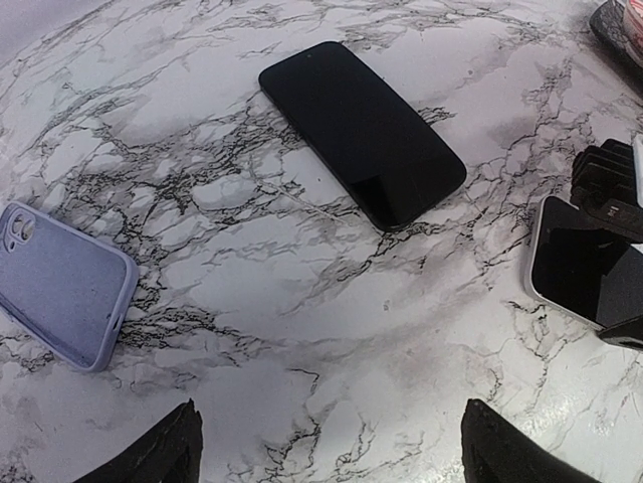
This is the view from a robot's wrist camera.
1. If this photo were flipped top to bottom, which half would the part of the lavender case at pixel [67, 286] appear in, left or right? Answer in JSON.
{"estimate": "left"}
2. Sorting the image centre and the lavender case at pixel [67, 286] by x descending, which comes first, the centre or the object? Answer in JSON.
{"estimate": "the centre"}
